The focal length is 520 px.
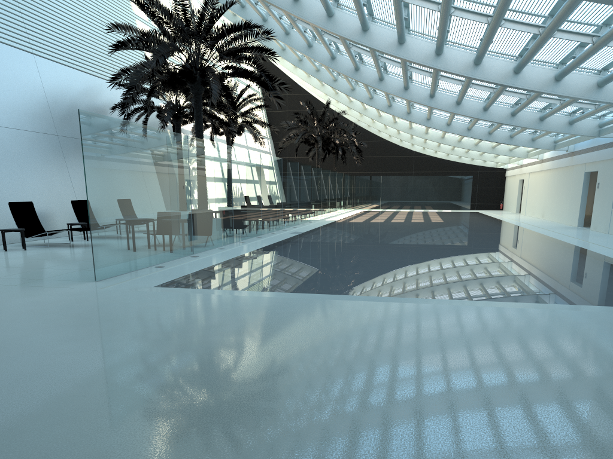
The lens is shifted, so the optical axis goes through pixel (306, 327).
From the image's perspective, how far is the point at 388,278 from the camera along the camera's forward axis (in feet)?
30.6

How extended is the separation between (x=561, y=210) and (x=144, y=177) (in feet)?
71.2

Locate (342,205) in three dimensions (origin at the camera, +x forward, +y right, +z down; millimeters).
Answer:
(36202, 2471, -8419)

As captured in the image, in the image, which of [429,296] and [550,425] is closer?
[550,425]

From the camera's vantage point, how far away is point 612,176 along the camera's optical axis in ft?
61.0

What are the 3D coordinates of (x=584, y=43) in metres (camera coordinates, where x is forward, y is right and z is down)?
(10.65, 5.67, -5.79)

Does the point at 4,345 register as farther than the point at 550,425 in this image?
Yes

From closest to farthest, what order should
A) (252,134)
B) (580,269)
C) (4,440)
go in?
(4,440) < (580,269) < (252,134)

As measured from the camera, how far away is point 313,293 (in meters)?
7.89

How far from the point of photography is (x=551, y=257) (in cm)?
1227

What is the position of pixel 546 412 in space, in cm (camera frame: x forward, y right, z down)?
(357, 164, 59)

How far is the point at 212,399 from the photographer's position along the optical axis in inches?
148

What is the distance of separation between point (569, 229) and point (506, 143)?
5.65 meters

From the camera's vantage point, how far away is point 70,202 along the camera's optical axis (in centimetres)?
1734

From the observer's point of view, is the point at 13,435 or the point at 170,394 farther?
the point at 170,394

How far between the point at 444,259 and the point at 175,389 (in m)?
9.15

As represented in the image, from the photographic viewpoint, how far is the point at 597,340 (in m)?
5.30

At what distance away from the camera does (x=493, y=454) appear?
2.99 m

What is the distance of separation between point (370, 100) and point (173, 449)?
24.6 meters

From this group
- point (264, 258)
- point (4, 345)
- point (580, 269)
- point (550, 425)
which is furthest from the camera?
point (264, 258)

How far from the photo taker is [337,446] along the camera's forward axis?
3.08m

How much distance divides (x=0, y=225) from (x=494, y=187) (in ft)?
121

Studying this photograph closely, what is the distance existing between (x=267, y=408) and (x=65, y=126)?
58.3ft
